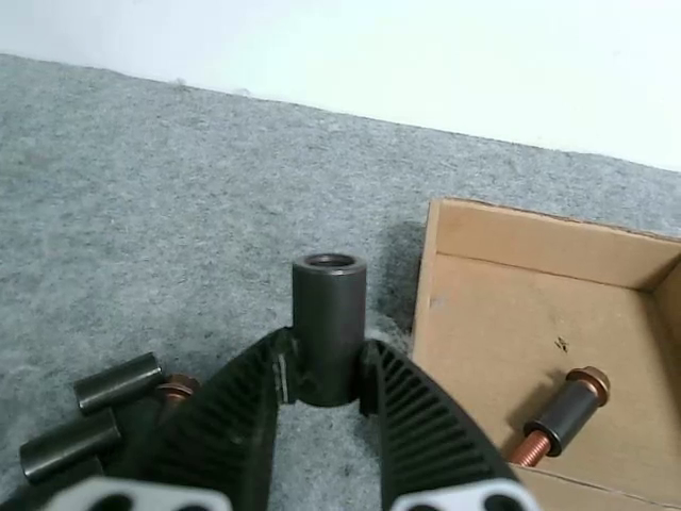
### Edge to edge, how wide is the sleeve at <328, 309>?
1.9 centimetres

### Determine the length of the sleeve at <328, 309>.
4.0 centimetres

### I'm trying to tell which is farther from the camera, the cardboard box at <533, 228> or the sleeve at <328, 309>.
the cardboard box

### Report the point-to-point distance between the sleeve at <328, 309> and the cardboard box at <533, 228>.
20.6 centimetres

